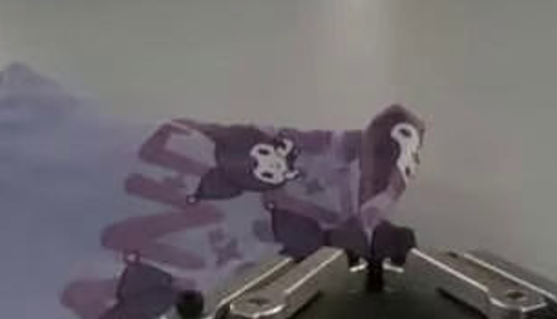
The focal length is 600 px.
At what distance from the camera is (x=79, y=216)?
0.27 m

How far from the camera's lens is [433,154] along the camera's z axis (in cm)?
27.5

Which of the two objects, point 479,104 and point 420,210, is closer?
point 420,210

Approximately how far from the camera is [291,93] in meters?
0.33

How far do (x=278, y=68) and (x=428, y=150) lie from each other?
11.9cm

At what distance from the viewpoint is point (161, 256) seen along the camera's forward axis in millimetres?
268

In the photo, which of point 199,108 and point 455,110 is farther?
point 199,108

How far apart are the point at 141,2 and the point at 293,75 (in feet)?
0.58

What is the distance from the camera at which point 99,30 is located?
436 mm

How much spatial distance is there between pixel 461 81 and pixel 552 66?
0.177 feet

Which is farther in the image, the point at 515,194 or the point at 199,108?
the point at 199,108

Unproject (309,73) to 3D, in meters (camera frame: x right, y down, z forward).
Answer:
(0.019, -0.050, 0.348)

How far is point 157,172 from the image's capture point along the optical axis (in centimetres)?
28.3

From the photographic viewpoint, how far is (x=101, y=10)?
463 mm

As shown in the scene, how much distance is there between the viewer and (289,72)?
353 mm

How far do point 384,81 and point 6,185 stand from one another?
195 millimetres

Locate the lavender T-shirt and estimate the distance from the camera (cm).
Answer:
(0, 221), 27.6 cm

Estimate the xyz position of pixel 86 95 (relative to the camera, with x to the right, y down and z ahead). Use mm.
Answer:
(-111, -38, 363)
